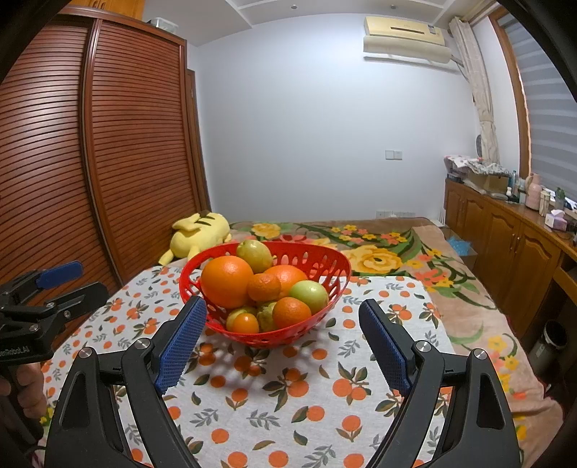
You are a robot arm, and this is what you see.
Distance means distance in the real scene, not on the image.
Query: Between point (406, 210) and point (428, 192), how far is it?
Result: 0.32 m
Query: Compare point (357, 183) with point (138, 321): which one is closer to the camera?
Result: point (138, 321)
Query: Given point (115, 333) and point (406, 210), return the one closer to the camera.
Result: point (115, 333)
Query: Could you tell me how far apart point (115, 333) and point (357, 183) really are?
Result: 2.14 m
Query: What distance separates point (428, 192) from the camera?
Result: 1.87 m
